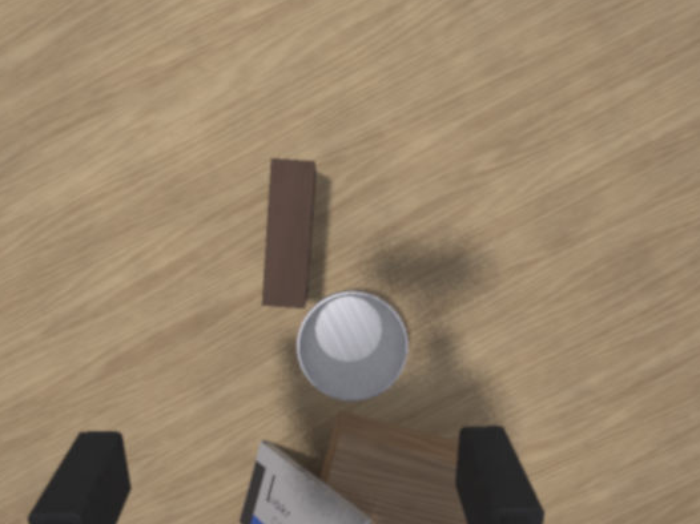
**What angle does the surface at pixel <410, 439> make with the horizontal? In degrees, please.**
90

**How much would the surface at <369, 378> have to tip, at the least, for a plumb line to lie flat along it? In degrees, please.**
10

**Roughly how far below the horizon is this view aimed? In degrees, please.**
85

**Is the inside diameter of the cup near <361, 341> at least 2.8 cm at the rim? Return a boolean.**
True

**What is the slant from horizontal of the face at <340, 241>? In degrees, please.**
0

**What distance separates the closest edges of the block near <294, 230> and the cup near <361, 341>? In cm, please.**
0.5

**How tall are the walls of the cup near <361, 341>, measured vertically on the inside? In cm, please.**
5.1

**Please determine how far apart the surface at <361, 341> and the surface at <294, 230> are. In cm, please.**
11.0

